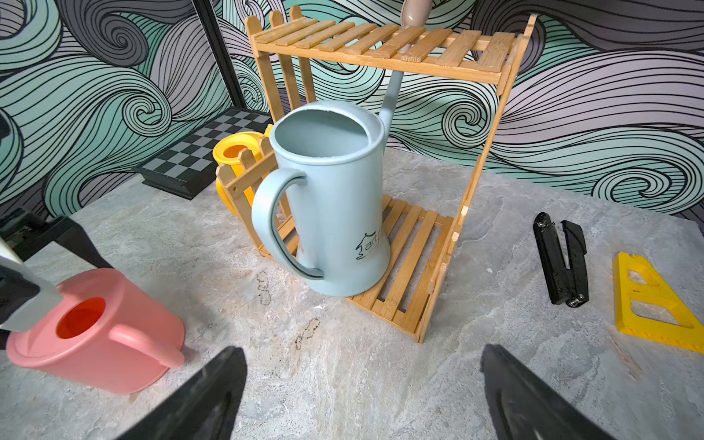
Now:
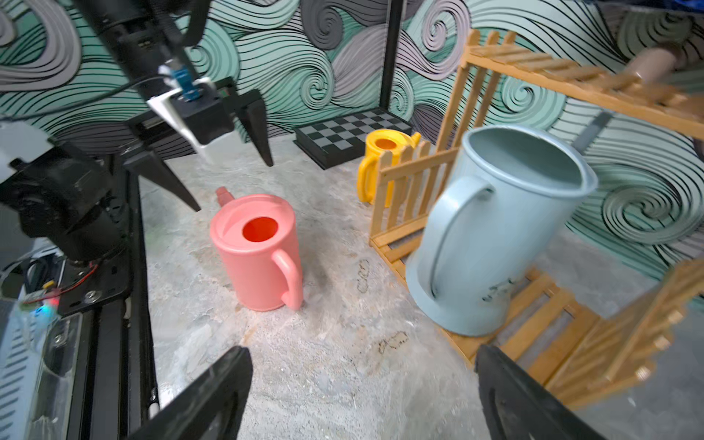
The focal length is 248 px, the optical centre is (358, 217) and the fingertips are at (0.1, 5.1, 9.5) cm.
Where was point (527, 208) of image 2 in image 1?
[338, 178]
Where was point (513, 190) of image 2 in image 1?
[319, 169]
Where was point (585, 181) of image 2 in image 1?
[370, 137]
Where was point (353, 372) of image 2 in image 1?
[277, 382]
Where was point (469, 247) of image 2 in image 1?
[320, 226]
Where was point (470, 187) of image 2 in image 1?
[276, 183]
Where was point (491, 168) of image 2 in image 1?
[293, 157]
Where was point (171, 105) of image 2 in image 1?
out of view
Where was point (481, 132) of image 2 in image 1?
[284, 121]
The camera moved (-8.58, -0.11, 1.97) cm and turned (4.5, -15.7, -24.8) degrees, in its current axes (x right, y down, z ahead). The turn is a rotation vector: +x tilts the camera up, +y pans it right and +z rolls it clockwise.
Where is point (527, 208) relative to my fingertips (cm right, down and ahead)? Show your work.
In image 1: (338, 178)
Lens distortion: small
Corrected for the turn = (338, 178) rotated by (-4.5, 15.7, 24.8) degrees = (419, 206)
Parallax in x = 419 − 527 = -108 px
Pixels from centre = 419 − 358 = 61 px
Depth = (focal length × move right − pixels from centre × move ahead) ÷ parallax = (248 × (-8.58) − 61 × 1.97) ÷ (-108) = (-2127.84 − 120.17) ÷ (-108) = -2248.01 ÷ (-108) = 20.8 cm
Right of the camera = (x − centre x) × depth ÷ focal length = (527 − 358) × 20.8 ÷ 248 = 14.2 cm
Down from the camera = (y − centre y) × depth ÷ focal length = (208 − 217) × 20.8 ÷ 248 = -0.8 cm
From the fingertips = (right, down, depth) − fingertips = (14.2, -0.8, 20.8) − (0.1, 5.1, 9.5) = (14.1, -5.9, 11.3) cm
Is that point where the fingertips would close? no
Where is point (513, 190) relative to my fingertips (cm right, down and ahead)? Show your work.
In image 1: (319, 169)
Lens distortion: small
Corrected for the turn = (319, 169) rotated by (-4.5, 15.7, 24.8) degrees = (405, 191)
Parallax in x = 405 − 513 = -108 px
Pixels from centre = 405 − 358 = 47 px
Depth = (focal length × move right − pixels from centre × move ahead) ÷ parallax = (248 × (-8.58) − 47 × 1.97) ÷ (-108) = (-2127.84 − 92.59) ÷ (-108) = -2220.43 ÷ (-108) = 20.6 cm
Right of the camera = (x − centre x) × depth ÷ focal length = (513 − 358) × 20.6 ÷ 248 = 12.9 cm
Down from the camera = (y − centre y) × depth ÷ focal length = (190 − 217) × 20.6 ÷ 248 = -2.2 cm
From the fingertips = (right, down, depth) − fingertips = (12.9, -2.2, 20.6) − (0.1, 5.1, 9.5) = (12.8, -7.3, 11.1) cm
Is that point where the fingertips would close? no
